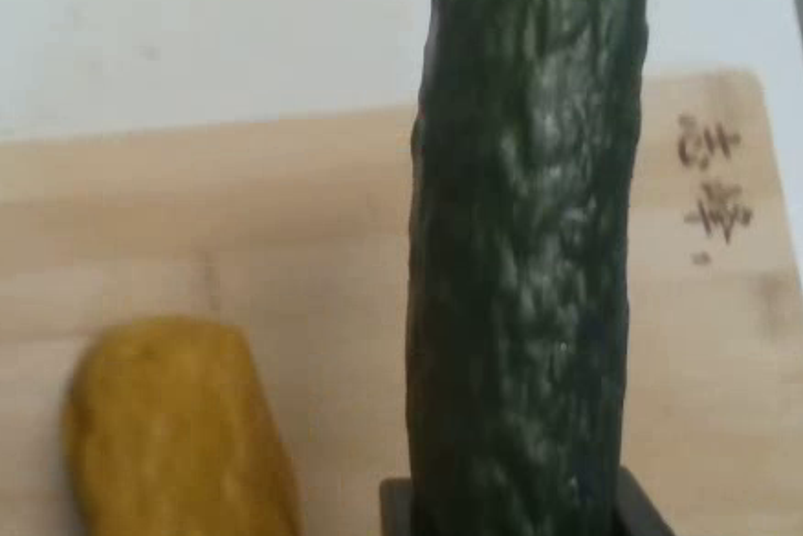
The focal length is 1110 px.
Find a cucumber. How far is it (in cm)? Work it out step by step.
Pixel: (530, 111)
Edges: (409, 302), (627, 314)
Size in the image = √((627 − 409)² + (314 − 302)²) = 218 px
True size ≈ 3.0 cm
Distance = focal length × true size / size in the image = 1110 × 3.0 / 218 = 15.3 cm
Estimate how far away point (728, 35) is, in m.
0.384
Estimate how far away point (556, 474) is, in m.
0.150
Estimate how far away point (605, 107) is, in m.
0.150
